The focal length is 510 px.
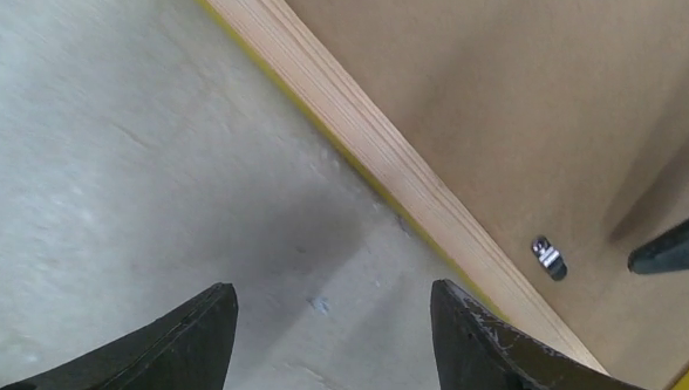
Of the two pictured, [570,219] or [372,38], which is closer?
[372,38]

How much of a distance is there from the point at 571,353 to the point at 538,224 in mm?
56

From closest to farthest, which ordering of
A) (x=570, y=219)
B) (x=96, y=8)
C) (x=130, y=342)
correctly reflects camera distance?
(x=130, y=342)
(x=96, y=8)
(x=570, y=219)

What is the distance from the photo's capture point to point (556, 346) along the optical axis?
0.629 ft

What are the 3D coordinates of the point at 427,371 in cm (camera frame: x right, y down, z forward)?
(3.3, 7.1, 19.8)

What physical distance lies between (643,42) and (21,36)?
205 millimetres

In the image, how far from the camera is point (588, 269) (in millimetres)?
198

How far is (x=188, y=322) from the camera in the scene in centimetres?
10.7

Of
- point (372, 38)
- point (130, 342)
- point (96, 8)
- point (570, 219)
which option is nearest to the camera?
point (130, 342)

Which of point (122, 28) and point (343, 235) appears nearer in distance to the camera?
point (122, 28)

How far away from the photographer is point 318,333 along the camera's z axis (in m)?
0.180

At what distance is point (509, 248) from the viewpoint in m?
0.184

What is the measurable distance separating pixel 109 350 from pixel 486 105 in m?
0.134

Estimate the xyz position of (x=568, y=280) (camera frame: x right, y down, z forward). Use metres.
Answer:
(0.090, 0.034, 0.196)

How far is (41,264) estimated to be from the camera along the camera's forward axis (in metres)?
0.148

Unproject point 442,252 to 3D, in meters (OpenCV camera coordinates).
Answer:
(0.034, 0.020, 0.171)

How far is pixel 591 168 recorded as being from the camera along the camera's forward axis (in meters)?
0.187

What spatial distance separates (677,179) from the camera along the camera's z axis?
202 mm

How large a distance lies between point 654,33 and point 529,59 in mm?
58

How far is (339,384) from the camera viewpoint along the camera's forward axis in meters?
0.187

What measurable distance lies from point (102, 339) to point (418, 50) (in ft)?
0.445

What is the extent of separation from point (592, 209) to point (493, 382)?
13.4 cm

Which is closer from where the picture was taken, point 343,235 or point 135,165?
point 135,165
